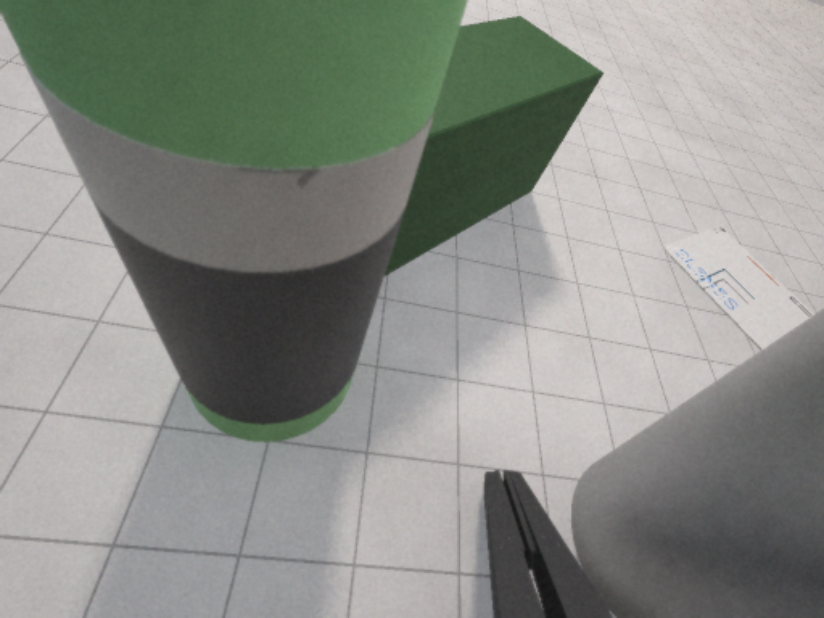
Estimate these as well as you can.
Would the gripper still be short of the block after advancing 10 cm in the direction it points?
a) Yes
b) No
b
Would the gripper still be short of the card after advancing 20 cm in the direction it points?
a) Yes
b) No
b
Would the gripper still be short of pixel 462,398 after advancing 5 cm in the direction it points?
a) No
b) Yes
a
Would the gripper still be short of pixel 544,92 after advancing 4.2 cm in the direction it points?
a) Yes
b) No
a
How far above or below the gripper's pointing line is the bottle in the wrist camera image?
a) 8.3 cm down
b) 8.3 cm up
b
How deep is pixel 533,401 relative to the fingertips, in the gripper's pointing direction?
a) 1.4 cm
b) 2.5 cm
b
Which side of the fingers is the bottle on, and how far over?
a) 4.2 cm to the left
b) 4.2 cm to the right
a
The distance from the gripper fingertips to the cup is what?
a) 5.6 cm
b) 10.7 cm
a
